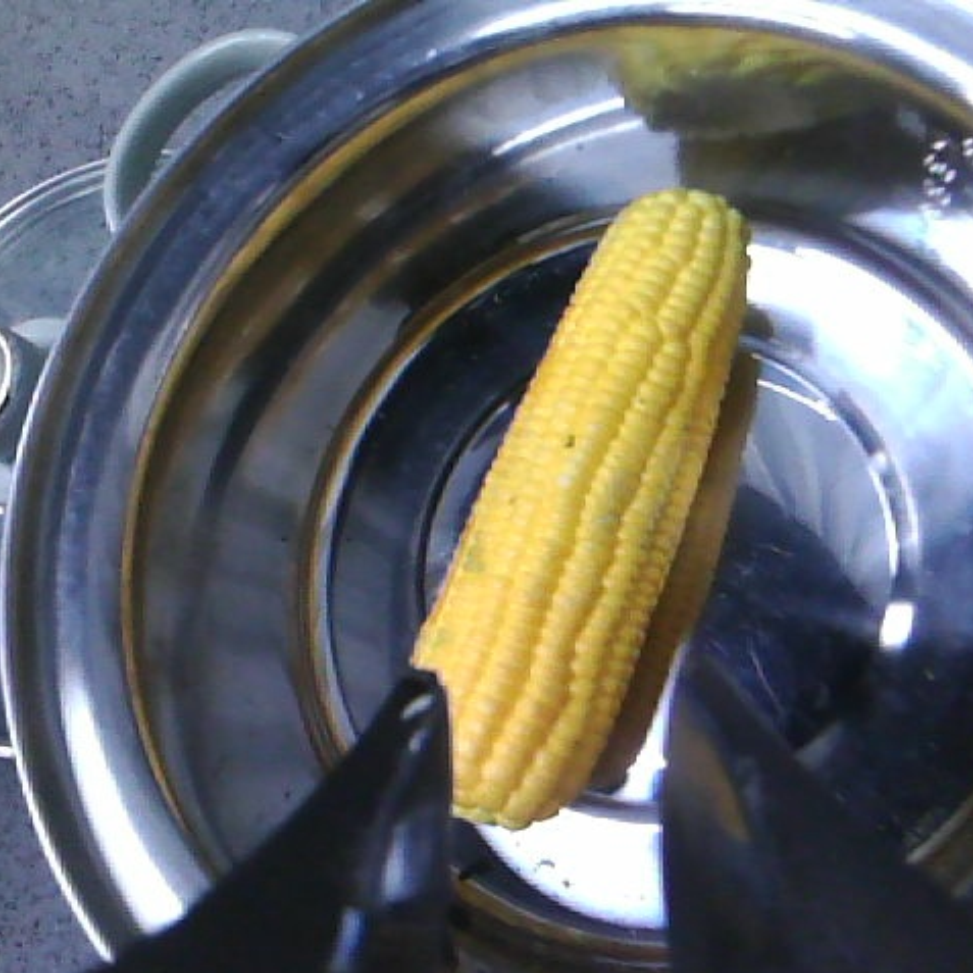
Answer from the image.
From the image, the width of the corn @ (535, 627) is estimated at 4.4cm.
